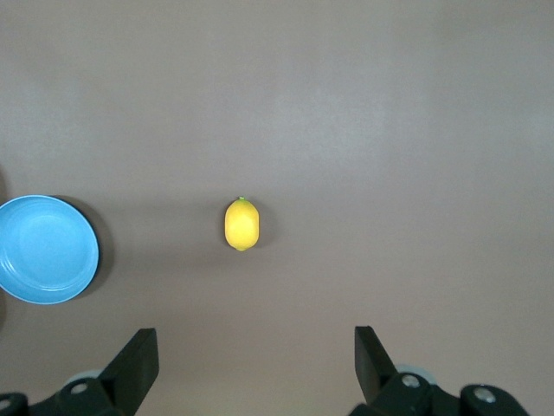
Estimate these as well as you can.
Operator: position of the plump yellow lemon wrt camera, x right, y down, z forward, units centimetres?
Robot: (-6.3, 1.1, 55.2)
